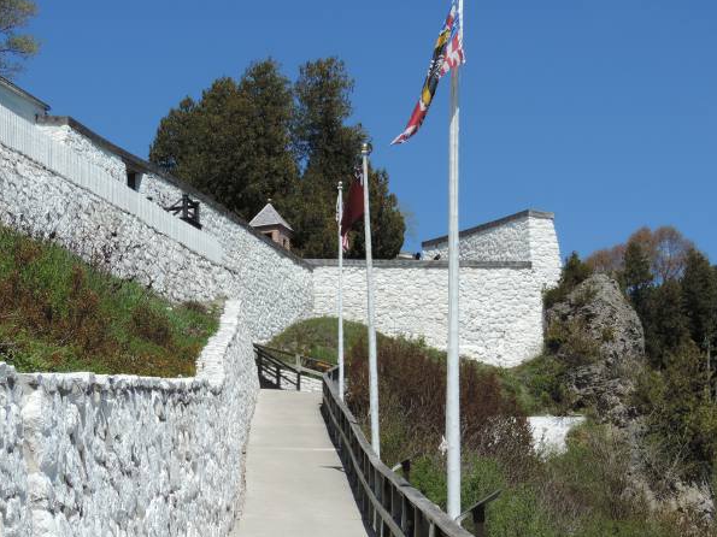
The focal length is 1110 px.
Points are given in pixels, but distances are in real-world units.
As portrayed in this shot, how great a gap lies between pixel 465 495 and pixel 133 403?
9.23 m

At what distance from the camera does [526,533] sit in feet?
48.1

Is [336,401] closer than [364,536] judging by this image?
No

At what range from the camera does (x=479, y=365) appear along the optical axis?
41790 millimetres

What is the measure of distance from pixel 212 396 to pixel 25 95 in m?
15.7

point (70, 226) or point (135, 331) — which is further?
point (70, 226)

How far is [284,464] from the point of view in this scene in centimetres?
1998

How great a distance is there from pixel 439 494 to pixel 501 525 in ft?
7.05

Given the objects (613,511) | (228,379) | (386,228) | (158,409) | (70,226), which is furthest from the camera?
(386,228)

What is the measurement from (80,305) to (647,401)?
2943cm

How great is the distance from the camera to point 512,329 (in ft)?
143

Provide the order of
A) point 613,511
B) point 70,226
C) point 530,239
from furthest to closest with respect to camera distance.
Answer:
point 530,239 → point 613,511 → point 70,226

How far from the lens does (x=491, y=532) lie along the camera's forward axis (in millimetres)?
14929

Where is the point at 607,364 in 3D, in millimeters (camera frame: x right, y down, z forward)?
(9128, 3505, 40682)

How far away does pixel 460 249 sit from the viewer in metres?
47.6

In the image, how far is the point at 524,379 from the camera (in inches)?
1623

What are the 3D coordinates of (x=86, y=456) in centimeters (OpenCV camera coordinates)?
(-175, 121, 715)

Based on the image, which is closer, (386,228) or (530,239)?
(530,239)

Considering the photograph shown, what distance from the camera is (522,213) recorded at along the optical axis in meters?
45.8

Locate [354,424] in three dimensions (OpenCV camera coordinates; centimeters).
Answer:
(-6, 265, 1889)

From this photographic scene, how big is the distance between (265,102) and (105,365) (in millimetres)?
49902

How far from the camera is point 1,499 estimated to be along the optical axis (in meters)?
5.54

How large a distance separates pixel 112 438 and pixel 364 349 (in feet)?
86.5
